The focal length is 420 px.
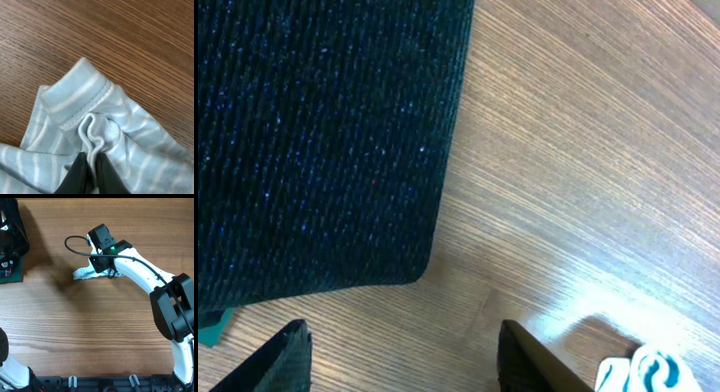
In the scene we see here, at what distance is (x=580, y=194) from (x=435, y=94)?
0.706 feet

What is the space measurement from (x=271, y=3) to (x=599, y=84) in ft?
0.906

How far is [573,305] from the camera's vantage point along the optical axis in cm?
32.4

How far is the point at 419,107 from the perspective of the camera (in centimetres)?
13.2

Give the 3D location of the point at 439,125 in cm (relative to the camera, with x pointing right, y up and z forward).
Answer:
(-0.7, 2.3, 13.9)

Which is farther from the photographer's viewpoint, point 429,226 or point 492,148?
point 492,148

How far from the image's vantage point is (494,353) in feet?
0.976

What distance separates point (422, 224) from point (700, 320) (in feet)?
1.081

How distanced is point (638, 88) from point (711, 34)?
3.64 inches

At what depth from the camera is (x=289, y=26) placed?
10.8cm

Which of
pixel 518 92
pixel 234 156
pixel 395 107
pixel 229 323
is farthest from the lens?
pixel 518 92

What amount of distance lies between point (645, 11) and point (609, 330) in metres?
0.253

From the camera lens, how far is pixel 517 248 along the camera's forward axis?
11.96 inches

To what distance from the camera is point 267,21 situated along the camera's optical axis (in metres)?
0.105

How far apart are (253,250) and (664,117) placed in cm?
33.8

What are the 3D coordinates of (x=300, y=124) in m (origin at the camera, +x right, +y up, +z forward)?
(-0.045, 0.020, 0.113)

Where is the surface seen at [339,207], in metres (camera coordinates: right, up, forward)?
(-0.038, -0.004, 0.126)

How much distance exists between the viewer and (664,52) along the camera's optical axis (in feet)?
1.166

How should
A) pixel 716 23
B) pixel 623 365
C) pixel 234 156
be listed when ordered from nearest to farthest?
pixel 234 156 → pixel 623 365 → pixel 716 23

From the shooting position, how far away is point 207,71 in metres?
0.098

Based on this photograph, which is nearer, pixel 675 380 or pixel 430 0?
pixel 430 0

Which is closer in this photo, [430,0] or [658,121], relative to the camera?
[430,0]

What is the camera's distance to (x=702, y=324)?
0.377 meters
